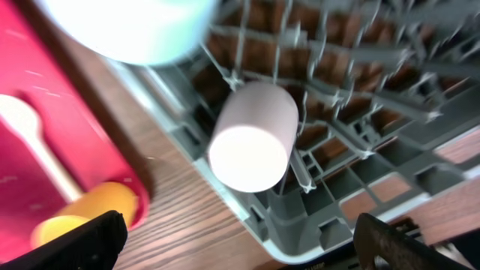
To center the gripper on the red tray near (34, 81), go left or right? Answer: left
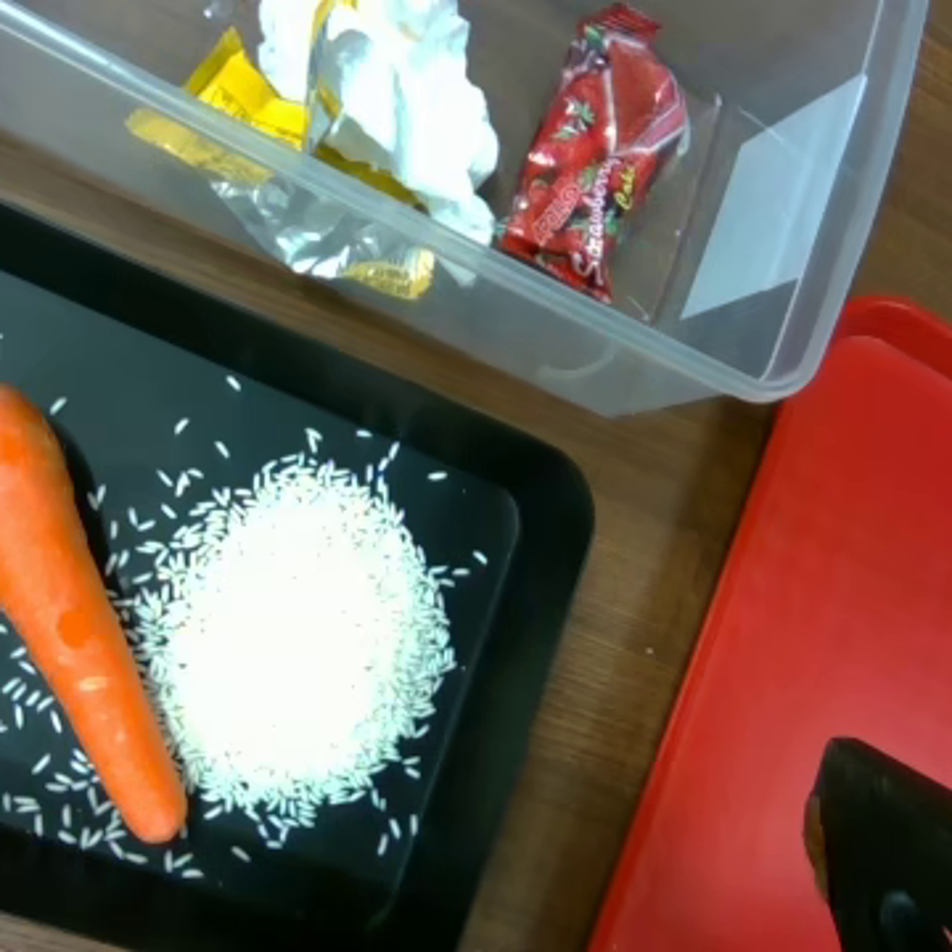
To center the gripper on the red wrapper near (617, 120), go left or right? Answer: right
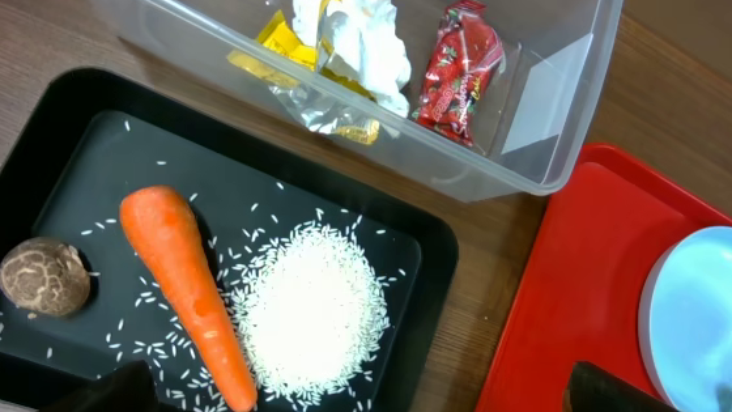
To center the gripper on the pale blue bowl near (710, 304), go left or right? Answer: right
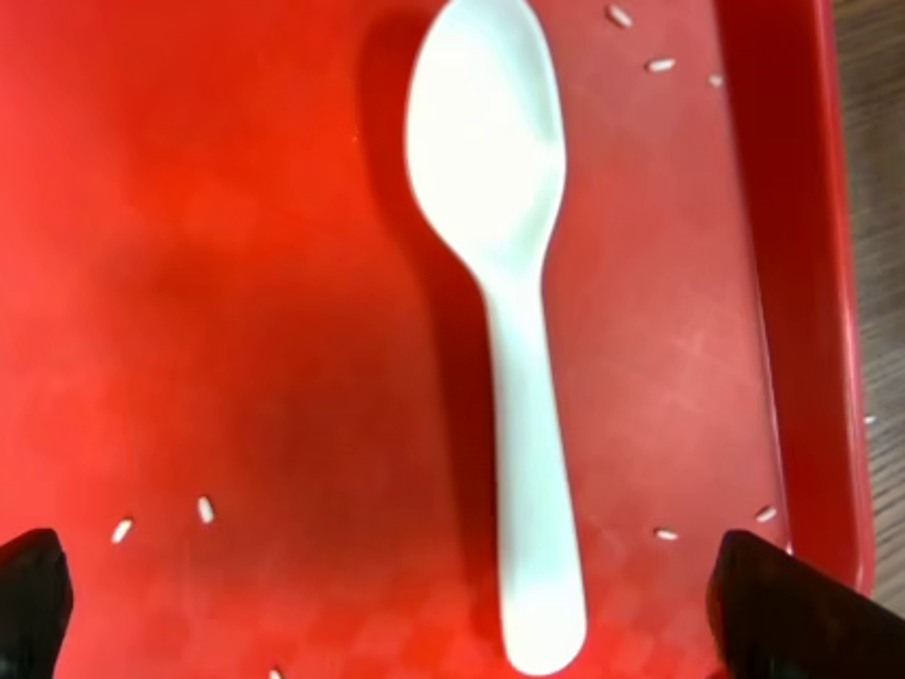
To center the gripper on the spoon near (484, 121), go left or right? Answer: right
